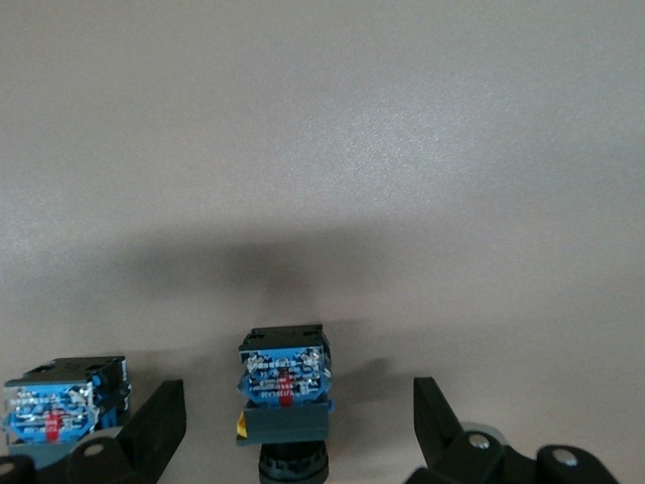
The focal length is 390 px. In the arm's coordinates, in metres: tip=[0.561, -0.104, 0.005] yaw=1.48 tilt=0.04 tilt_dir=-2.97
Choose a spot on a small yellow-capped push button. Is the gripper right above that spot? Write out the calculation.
Small yellow-capped push button: pixel (285, 388)
Going straight down, the gripper lands at: (299, 385)
Error right in the image ~ -0.005 m
Error up in the image ~ 0.004 m
Image right, in the arm's axes = (cos(yaw), sin(yaw)) = (cos(1.48), sin(1.48)) = (0.091, 0.996)
Image up, in the arm's axes = (-sin(yaw), cos(yaw)) = (-0.996, 0.091)
Move = error right * image right + error up * image up = -0.005 * (0.091, 0.996) + 0.004 * (-0.996, 0.091) = (-0.004, -0.005) m
New position = tip + move = (0.561, -0.104) + (-0.004, -0.005) = (0.557, -0.109) m
Length of the move = sqrt((-0.004)**2 + (-0.005)**2) = 0.006 m
Lined up (within 0.02 m)? 0.006 < 0.02, so yes
